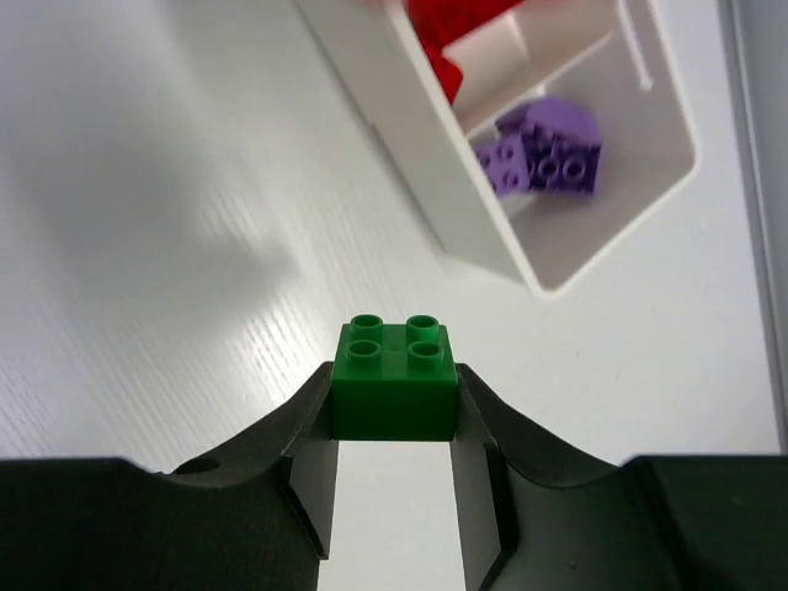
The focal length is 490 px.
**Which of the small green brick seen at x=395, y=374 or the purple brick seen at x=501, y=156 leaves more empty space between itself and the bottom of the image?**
the purple brick

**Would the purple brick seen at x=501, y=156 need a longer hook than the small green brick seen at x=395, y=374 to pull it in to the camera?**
yes

